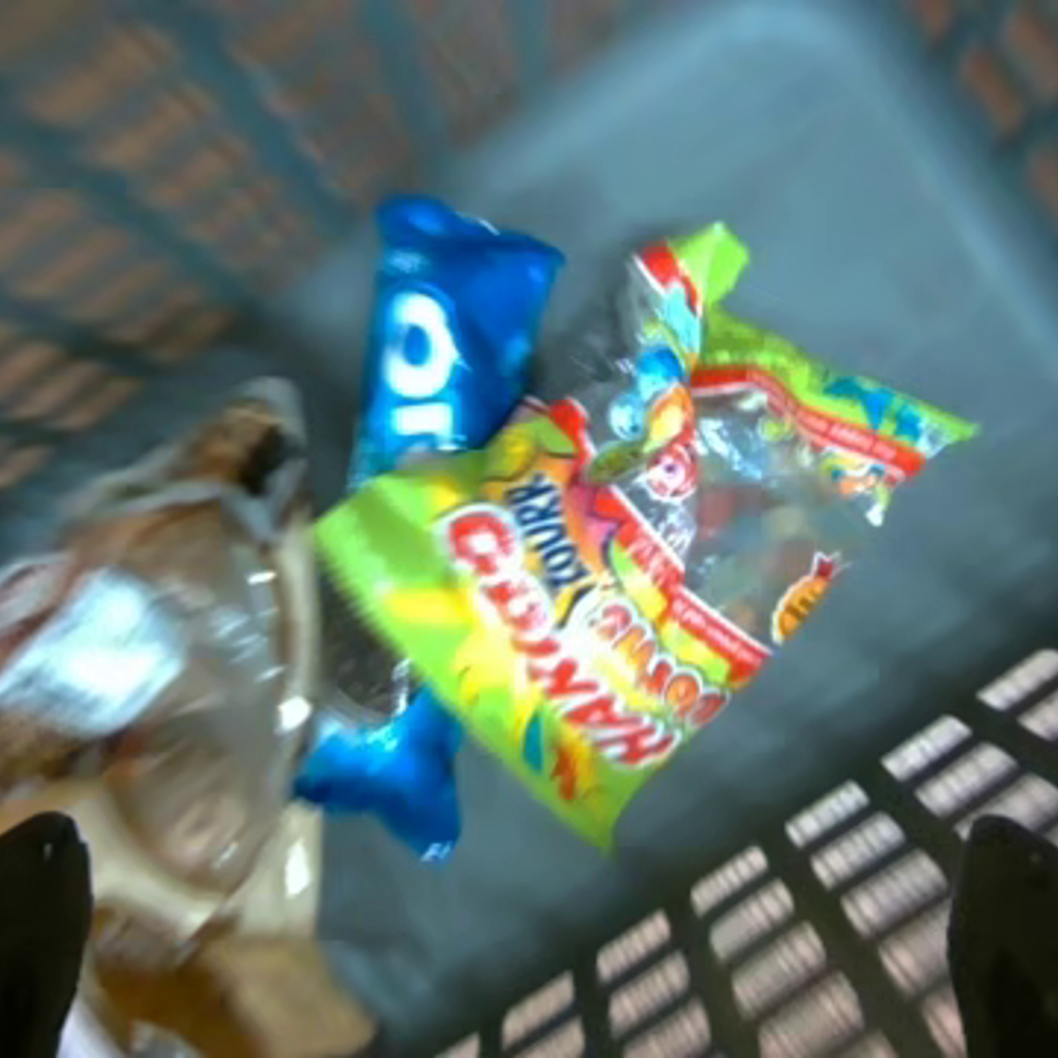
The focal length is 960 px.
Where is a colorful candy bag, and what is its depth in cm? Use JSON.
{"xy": [592, 601], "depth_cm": 26.8}
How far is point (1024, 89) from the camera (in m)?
0.266
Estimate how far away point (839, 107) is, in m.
0.309
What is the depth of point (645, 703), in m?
0.276
